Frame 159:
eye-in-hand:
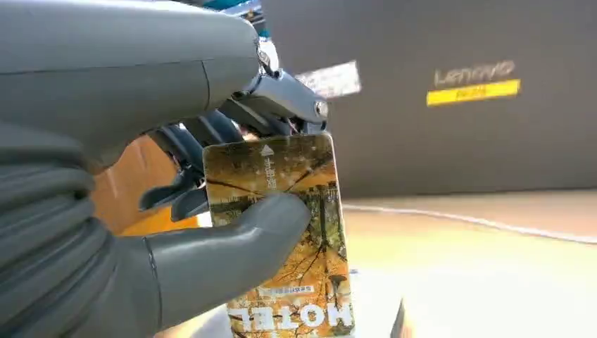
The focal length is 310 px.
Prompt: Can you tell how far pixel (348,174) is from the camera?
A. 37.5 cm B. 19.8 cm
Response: A

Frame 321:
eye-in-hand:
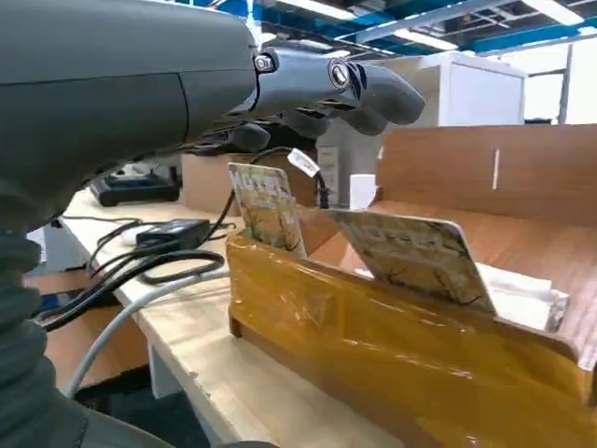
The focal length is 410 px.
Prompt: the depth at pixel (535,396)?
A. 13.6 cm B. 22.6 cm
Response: A

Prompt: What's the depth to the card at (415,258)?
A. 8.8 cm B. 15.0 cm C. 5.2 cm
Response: B

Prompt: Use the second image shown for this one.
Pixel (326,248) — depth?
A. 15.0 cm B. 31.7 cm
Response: B

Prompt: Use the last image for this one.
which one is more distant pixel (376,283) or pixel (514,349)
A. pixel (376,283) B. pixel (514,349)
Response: A

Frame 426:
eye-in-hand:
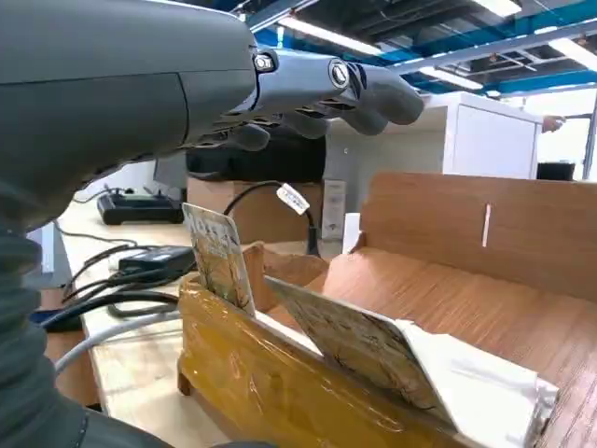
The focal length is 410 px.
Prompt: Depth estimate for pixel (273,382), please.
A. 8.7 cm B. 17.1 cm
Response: B

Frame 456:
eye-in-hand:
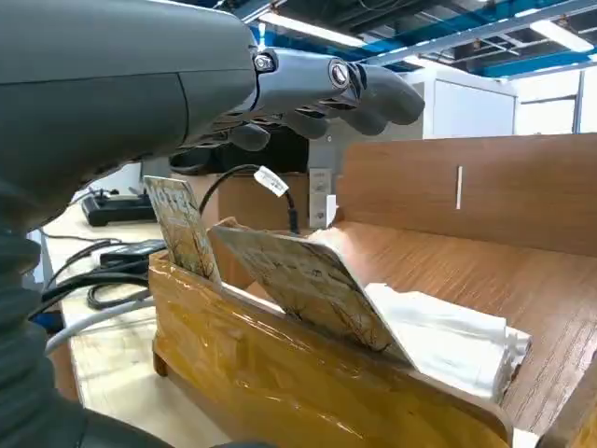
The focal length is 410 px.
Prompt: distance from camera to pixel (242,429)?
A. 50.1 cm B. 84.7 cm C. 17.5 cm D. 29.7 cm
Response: C

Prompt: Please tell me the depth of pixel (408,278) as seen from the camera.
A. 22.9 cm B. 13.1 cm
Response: A

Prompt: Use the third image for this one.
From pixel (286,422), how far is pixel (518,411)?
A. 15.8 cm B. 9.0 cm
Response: B

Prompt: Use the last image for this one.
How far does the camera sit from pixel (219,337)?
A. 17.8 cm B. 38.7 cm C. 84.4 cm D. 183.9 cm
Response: A

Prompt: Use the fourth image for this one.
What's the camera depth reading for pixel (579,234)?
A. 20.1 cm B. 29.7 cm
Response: A

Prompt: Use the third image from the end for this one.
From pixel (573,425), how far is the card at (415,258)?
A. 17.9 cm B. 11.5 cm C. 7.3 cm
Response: C

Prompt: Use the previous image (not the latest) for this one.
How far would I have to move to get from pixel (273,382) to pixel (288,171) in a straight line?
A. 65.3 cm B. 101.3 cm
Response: A

